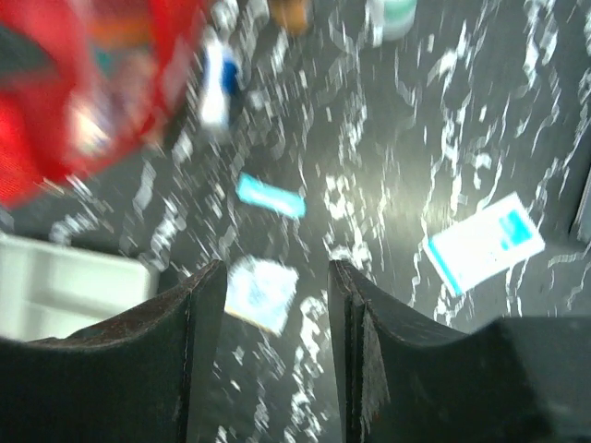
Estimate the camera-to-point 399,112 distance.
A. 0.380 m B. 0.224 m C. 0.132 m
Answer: A
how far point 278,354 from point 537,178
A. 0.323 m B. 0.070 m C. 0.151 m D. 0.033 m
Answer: A
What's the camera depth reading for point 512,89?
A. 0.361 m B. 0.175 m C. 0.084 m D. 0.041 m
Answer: A
